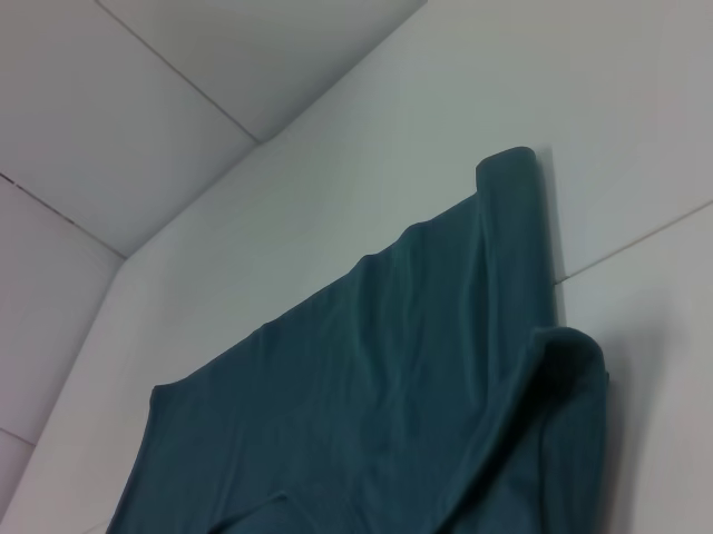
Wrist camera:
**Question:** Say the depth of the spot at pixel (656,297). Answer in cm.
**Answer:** about 34.2 cm

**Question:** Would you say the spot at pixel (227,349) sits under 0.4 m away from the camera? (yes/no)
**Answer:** no

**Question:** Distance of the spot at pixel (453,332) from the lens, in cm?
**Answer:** about 43.8 cm

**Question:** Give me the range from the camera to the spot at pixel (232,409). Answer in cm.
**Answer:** about 60.6 cm

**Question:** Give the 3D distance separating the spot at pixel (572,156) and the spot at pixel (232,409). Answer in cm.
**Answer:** about 36.0 cm

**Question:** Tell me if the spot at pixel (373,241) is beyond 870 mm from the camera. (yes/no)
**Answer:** no

